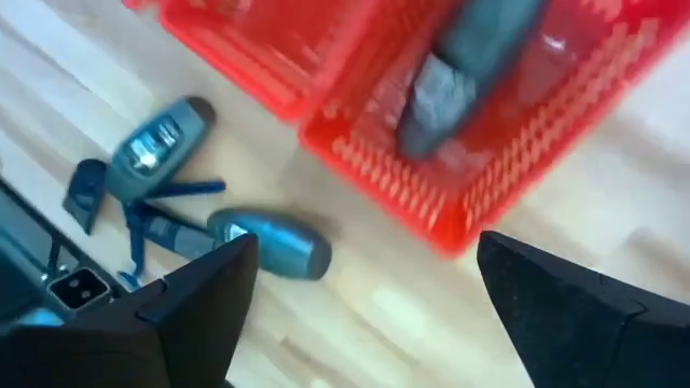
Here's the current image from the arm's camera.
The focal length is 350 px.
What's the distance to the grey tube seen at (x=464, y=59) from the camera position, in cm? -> 17 centimeters
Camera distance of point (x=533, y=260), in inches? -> 3 inches
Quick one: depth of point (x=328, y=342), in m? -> 0.31 meters
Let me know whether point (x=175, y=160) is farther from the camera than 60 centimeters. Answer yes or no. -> No
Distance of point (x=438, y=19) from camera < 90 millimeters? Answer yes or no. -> No
